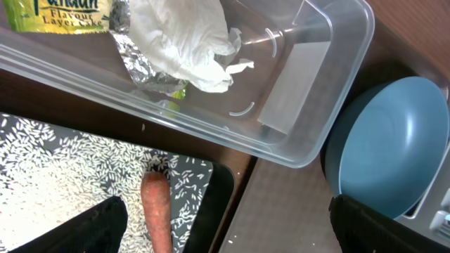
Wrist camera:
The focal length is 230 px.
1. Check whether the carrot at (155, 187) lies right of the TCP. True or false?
False
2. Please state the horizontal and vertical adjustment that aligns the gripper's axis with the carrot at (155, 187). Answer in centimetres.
6.5 to the left, 7.1 down
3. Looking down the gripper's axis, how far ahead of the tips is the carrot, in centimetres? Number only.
9.4
